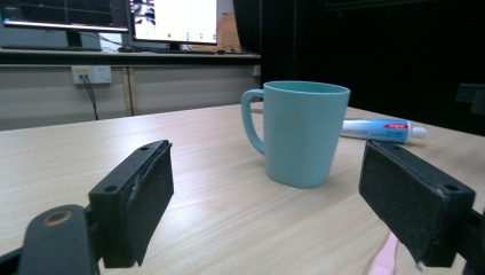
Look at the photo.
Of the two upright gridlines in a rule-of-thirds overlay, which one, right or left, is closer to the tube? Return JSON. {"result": "right"}
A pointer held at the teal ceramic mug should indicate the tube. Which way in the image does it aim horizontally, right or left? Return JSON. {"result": "right"}
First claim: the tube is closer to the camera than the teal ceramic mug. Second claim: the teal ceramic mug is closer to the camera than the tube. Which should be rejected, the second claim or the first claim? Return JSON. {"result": "the first claim"}
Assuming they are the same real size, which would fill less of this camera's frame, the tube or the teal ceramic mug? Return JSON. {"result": "the tube"}
